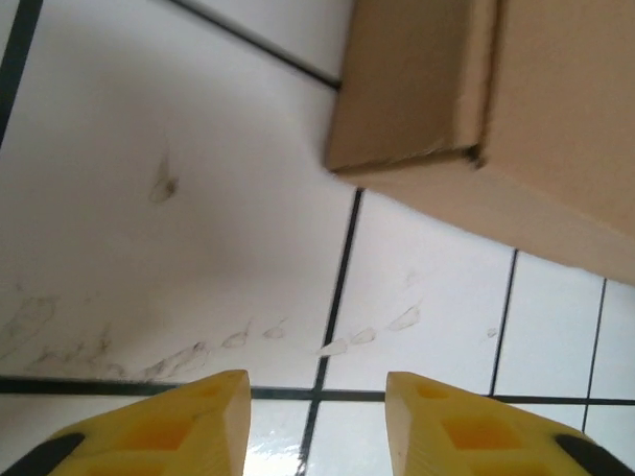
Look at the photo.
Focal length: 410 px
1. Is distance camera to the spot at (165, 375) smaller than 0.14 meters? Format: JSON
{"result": true}
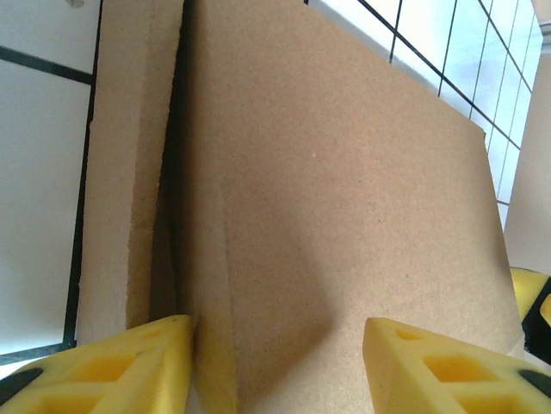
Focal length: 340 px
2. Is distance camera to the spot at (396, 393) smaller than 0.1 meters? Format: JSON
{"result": true}
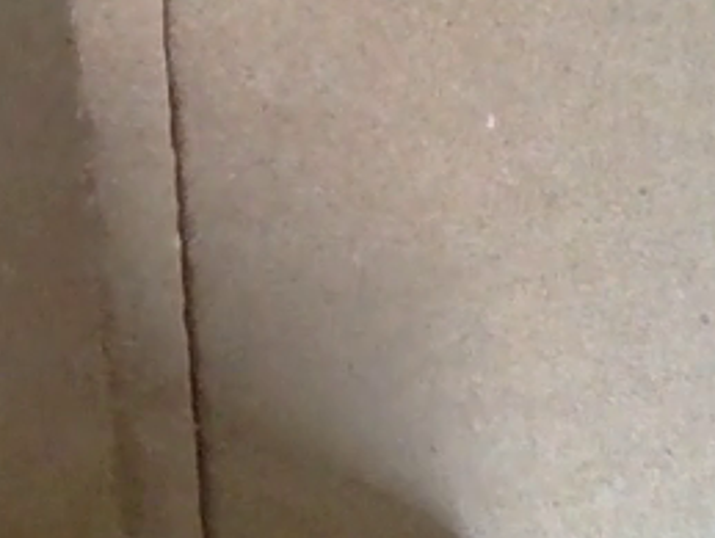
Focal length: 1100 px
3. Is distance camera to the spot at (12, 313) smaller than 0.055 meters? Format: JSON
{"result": false}
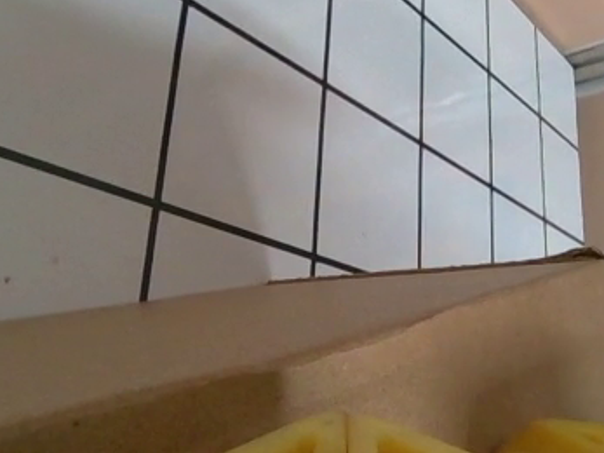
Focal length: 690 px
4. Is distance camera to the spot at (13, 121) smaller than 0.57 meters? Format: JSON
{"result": true}
